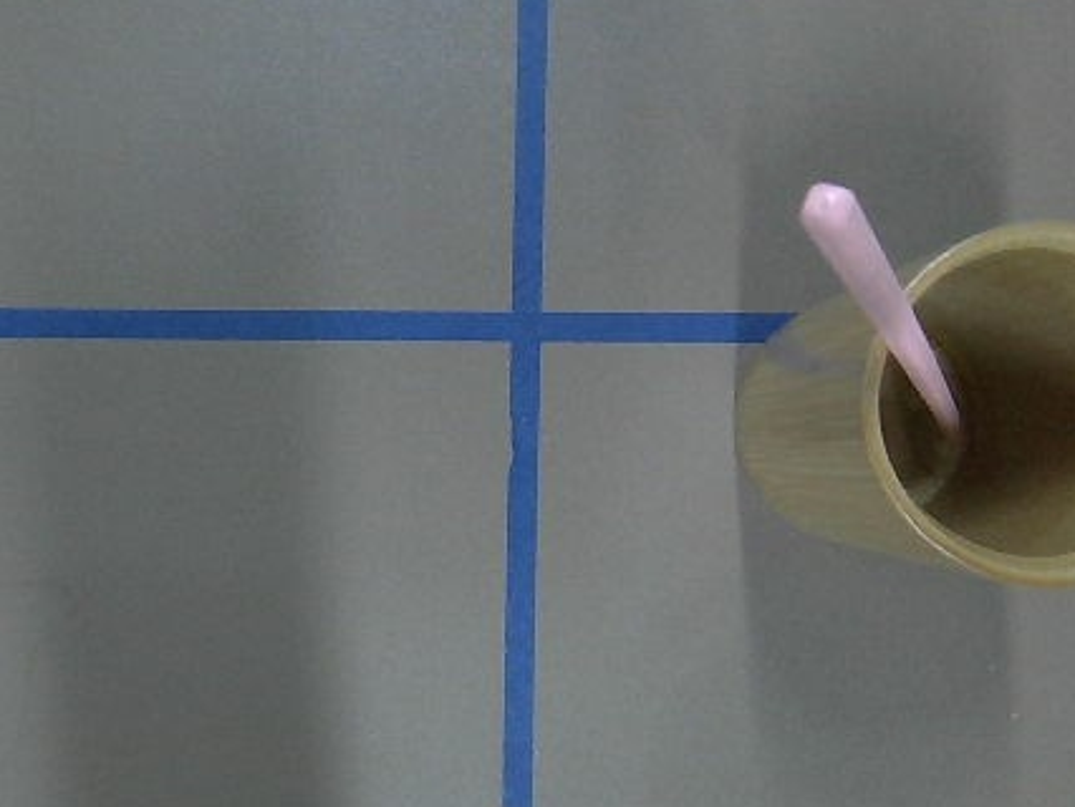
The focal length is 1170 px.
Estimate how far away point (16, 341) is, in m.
0.398
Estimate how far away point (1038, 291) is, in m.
0.291
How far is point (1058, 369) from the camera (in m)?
0.314
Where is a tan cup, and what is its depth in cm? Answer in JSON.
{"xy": [1071, 339], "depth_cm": 29.9}
